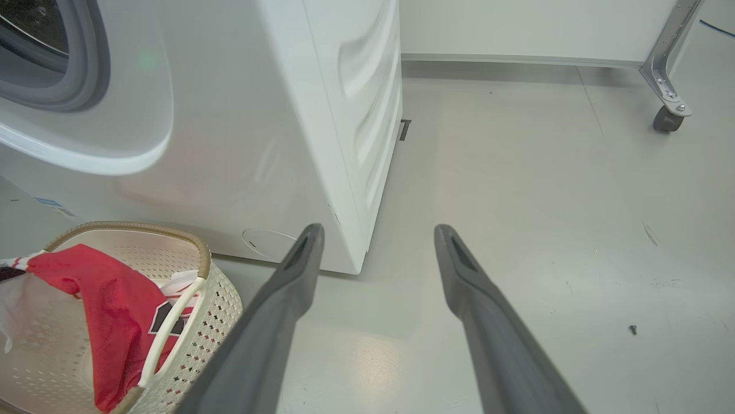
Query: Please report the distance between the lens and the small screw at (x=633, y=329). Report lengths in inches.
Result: about 15.6 in
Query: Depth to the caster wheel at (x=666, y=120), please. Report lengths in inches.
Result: about 23.4 in
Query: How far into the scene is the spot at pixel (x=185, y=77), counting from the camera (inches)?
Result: about 8.5 in
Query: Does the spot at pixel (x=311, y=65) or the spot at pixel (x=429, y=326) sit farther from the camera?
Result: the spot at pixel (x=429, y=326)
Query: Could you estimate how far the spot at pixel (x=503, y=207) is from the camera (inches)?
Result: about 21.9 in
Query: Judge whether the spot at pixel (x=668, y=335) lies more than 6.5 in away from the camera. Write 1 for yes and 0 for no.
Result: 1
